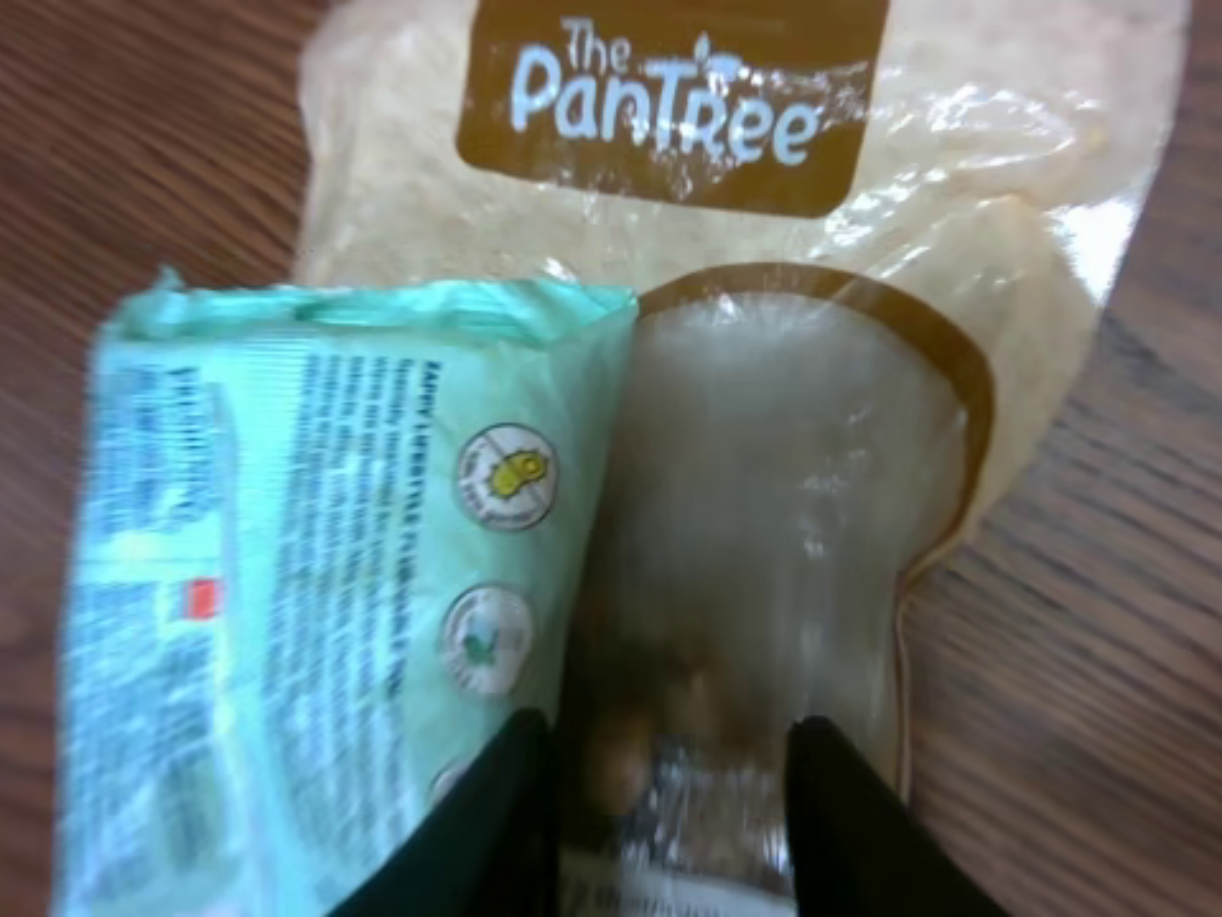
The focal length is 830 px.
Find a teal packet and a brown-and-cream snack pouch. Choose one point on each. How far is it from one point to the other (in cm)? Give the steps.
Teal packet: at (350, 441), depth ≈ 10.1 cm
Brown-and-cream snack pouch: at (846, 169), depth ≈ 13.3 cm
Gap across the image ≈ 8.0 cm
Depth gap = 13.3 - 10.1 = 3.2 cm
Straight-line distance = √(gap across the image² + depth gap²) = √(8.0² + 3.2²) = 8.6 cm
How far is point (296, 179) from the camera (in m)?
0.170
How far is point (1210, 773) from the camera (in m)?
0.132
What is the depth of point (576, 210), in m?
0.141
